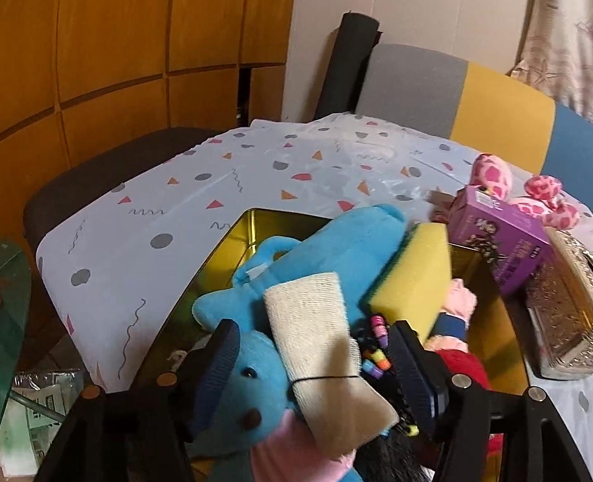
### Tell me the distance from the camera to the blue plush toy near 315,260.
21.0 cm

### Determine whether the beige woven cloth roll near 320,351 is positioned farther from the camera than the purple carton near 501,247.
nope

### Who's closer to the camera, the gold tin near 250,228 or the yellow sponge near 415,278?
the yellow sponge

